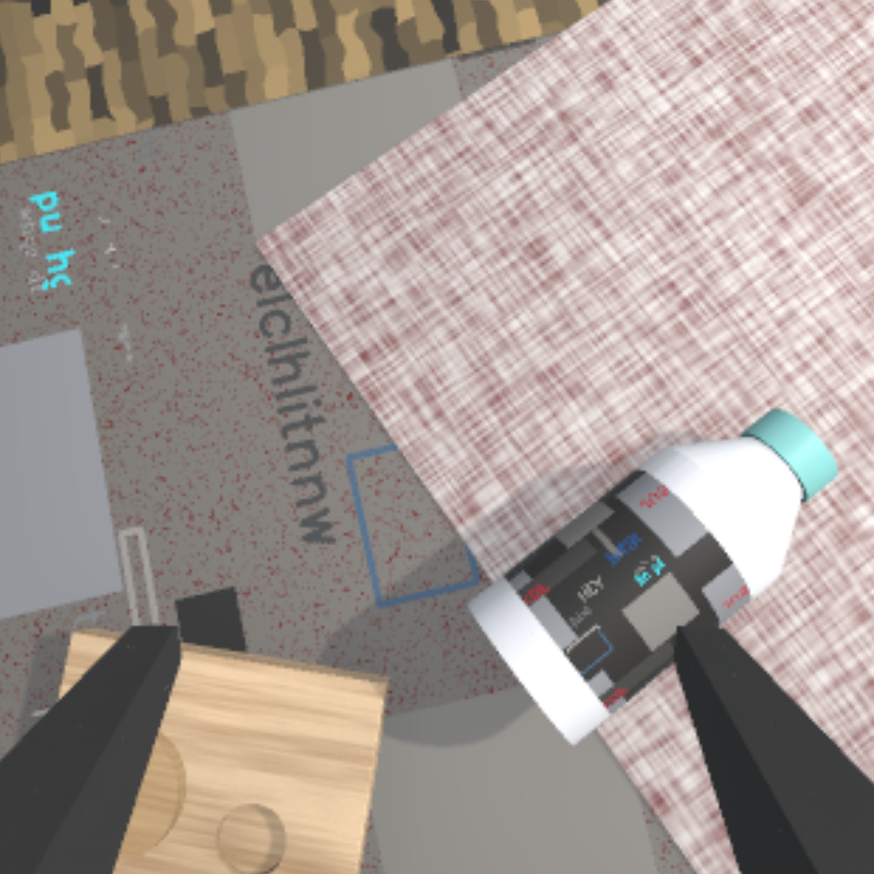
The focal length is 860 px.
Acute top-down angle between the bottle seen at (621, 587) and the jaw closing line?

About 38 degrees.

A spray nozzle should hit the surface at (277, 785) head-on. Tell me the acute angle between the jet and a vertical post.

About 0 degrees.

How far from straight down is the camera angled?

About 7 degrees.

